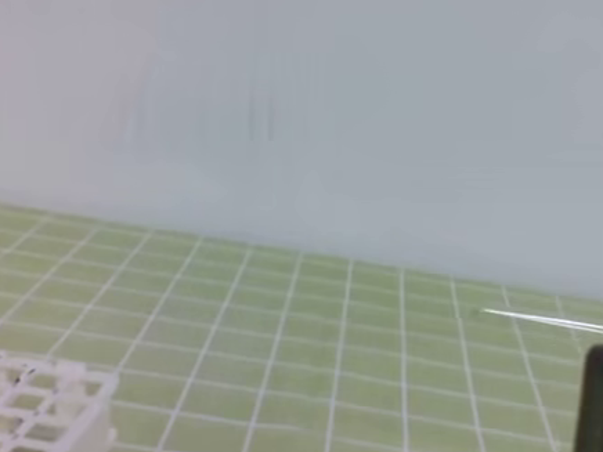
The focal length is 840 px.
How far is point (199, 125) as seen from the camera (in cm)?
78.4

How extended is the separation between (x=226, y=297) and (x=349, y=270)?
0.143 m

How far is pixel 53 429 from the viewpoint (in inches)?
14.96

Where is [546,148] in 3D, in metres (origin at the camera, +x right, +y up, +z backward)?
(0.221, 0.070, -0.756)

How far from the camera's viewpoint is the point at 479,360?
639 mm

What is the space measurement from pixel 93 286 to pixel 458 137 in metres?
0.345

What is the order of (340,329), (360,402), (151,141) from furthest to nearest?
1. (151,141)
2. (340,329)
3. (360,402)

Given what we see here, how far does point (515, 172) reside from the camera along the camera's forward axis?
0.767 metres

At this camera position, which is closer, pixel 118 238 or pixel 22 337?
pixel 22 337

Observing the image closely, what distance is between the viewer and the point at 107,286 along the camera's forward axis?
0.668 meters

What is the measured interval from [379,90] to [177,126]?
0.624 feet

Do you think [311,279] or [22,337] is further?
[311,279]

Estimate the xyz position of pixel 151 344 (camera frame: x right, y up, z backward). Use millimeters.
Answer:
(-104, -83, -588)

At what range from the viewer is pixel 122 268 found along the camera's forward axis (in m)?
0.706

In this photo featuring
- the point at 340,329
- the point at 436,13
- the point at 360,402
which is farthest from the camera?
the point at 436,13

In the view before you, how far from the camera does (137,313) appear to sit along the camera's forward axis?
2.075 feet

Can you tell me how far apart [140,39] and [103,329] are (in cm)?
29.1

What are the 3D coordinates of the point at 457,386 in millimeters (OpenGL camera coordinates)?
(110, -114, -595)

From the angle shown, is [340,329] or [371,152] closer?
[340,329]

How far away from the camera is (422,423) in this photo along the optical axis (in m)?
0.540

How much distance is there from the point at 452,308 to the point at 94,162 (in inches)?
14.27

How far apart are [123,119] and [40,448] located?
47.6 centimetres

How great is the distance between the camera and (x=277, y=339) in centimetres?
62.4
